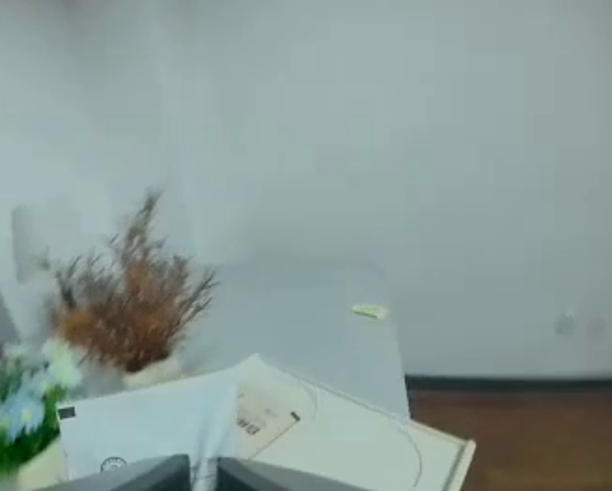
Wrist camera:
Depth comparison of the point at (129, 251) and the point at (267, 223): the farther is the point at (267, 223).
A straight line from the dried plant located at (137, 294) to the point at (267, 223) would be 34.9 inches long.
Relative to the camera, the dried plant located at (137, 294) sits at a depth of 10.6 inches.
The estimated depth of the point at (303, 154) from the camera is 42.5 inches.
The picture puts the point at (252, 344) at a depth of 18.5 inches.
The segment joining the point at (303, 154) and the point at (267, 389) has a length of 37.2 inches.
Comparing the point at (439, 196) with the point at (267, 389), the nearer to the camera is the point at (267, 389).
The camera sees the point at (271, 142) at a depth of 41.9 inches.
